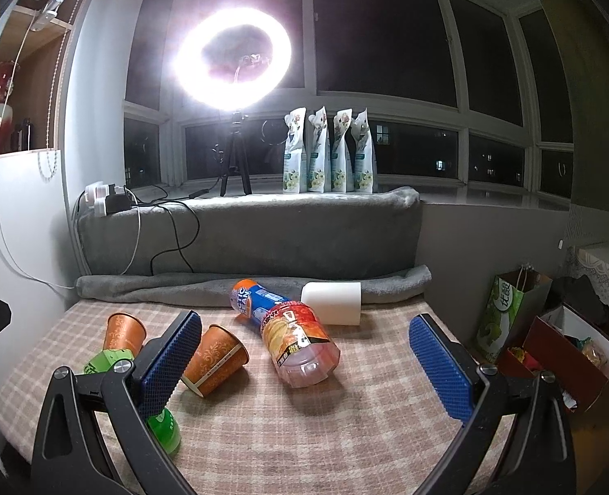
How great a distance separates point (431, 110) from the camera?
109.4cm

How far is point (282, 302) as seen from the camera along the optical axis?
373 mm

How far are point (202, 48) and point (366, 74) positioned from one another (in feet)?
3.074

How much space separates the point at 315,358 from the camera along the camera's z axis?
0.275 m

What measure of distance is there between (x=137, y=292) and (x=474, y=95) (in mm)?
1828

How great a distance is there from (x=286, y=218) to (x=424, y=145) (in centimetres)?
112.1

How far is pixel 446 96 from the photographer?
1.088 metres

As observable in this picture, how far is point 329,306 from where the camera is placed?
38.8cm

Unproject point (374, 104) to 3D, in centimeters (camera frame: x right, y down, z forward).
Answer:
(35.3, -71.6, 108.6)

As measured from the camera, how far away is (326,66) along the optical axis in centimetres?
102.2

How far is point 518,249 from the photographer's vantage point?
1.724 ft

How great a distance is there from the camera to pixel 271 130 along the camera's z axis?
1157 mm

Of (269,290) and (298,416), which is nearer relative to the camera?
(298,416)

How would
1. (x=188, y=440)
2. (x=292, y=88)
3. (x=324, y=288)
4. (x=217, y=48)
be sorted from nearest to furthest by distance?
(x=188, y=440) → (x=324, y=288) → (x=217, y=48) → (x=292, y=88)

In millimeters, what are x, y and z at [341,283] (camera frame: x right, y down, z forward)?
(61, 59, 405)

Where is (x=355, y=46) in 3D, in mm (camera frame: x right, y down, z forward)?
(270, -1047, 990)

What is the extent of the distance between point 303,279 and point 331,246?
87mm

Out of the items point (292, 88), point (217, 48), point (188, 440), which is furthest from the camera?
point (292, 88)

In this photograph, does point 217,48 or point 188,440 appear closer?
point 188,440

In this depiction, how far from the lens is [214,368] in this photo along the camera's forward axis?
0.262 meters

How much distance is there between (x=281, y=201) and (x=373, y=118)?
952 millimetres

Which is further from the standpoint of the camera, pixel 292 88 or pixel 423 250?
pixel 292 88

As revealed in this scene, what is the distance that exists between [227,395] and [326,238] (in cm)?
33.3
